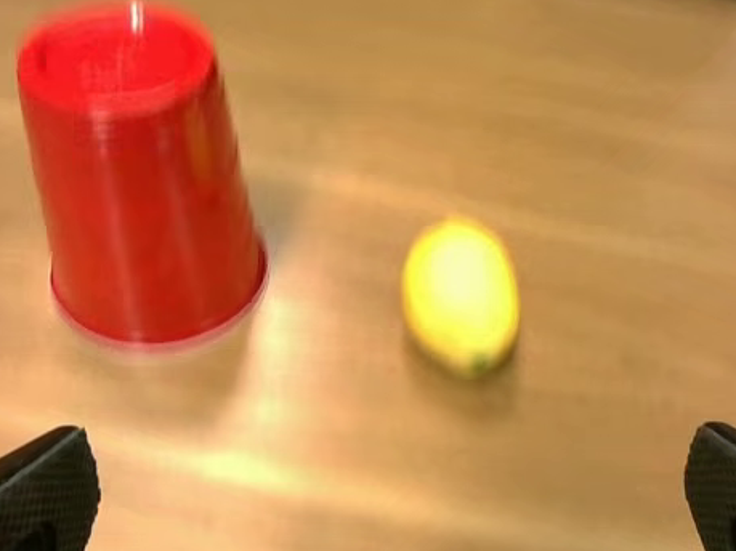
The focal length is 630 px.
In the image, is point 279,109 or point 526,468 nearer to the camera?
point 526,468

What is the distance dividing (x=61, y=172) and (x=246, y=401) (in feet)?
0.363

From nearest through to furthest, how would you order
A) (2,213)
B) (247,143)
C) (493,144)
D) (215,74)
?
(215,74) → (2,213) → (247,143) → (493,144)

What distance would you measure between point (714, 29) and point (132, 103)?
1.656ft

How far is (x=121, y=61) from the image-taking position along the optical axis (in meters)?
0.201

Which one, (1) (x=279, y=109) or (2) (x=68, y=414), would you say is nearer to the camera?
(2) (x=68, y=414)

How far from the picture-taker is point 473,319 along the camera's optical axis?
0.246 metres

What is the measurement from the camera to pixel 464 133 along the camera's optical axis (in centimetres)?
37.8

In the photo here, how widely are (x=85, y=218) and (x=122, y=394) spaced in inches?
2.95

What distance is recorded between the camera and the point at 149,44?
8.18 inches

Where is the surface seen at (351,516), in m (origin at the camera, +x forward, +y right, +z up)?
(0.232, -0.006, -0.088)

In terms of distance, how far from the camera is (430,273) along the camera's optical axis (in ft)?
0.840

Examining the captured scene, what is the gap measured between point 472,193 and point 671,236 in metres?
0.114

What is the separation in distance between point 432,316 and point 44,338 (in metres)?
0.160

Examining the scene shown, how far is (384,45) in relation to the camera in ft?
1.404

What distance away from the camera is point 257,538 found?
8.80 inches

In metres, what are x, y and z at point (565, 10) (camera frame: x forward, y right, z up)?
(0.494, 0.160, 0.216)

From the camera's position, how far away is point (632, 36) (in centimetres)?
48.1

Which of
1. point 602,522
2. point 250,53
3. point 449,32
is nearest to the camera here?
point 602,522

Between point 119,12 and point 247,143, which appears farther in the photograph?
point 247,143

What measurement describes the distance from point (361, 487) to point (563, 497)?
0.259ft

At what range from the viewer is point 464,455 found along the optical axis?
0.823 ft

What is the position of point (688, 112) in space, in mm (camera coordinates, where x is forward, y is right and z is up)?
(424, 223, 113)
